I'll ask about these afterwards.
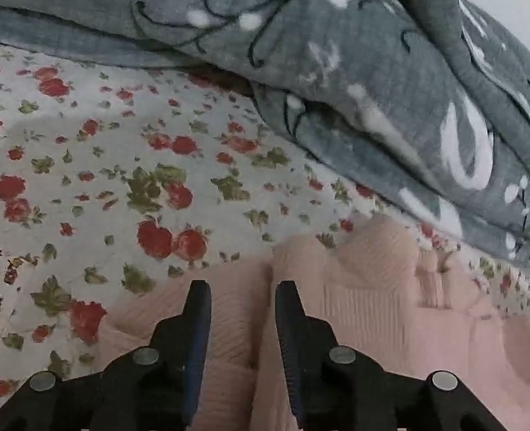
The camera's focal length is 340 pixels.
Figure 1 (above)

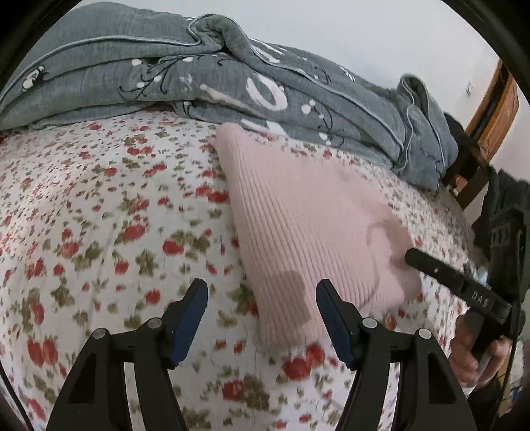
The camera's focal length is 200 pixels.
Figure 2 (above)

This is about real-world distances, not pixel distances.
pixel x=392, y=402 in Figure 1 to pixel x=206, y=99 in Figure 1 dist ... 0.26 metres
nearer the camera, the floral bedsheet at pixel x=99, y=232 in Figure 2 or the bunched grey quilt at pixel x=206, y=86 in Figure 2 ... The floral bedsheet
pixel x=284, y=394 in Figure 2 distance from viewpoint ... 0.12 metres
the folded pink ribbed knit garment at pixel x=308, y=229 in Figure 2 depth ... 0.17 metres
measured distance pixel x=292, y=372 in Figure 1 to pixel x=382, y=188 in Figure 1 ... 0.24 metres
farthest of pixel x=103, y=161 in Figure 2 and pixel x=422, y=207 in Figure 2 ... Pixel x=422, y=207 in Figure 2
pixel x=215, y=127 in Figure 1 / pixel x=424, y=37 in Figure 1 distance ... 0.19 metres
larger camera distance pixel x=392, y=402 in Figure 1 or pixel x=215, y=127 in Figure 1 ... Pixel x=215, y=127 in Figure 1
